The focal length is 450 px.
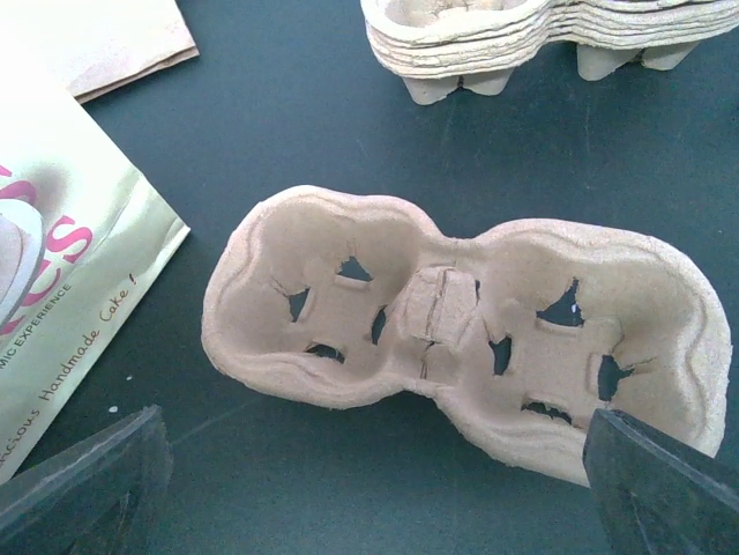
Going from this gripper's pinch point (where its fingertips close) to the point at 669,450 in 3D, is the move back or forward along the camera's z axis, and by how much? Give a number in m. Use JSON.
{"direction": "back", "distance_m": 0.024}

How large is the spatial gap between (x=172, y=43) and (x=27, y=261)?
0.248 meters

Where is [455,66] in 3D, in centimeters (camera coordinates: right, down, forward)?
(5.1, -11.8, 25.1)

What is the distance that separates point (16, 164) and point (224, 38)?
0.252 metres

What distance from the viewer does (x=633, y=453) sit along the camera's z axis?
78mm

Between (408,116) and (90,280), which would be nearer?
(90,280)

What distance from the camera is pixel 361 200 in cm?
22.2

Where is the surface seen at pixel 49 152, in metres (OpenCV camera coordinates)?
(-0.129, -0.052, 0.182)

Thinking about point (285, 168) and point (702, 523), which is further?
point (285, 168)

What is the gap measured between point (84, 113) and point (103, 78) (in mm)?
202

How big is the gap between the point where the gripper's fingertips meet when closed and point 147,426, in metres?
0.046

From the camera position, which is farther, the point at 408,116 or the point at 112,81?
the point at 112,81

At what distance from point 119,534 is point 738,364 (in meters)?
0.248

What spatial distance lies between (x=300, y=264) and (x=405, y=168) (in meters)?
0.093

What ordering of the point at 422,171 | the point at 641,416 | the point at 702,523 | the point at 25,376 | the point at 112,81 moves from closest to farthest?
the point at 702,523
the point at 641,416
the point at 25,376
the point at 422,171
the point at 112,81

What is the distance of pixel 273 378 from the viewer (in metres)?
0.189

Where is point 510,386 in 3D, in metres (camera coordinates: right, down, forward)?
(0.069, 0.050, 0.211)

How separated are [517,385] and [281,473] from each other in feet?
0.391

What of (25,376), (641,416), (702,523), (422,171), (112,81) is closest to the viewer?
(702,523)

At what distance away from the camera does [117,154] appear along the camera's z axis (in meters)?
0.213

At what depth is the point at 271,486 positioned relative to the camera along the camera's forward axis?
212 millimetres

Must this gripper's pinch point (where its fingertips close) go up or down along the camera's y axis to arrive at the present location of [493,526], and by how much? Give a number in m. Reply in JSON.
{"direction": "down", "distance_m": 0.072}

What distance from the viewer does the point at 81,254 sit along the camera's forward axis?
0.213 meters

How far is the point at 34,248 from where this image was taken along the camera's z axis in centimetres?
18.9

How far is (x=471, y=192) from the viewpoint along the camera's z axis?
0.876ft

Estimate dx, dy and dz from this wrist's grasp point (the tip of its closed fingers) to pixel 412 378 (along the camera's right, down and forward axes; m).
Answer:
(0.017, 0.007, 0.088)

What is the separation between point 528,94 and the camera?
0.966 feet
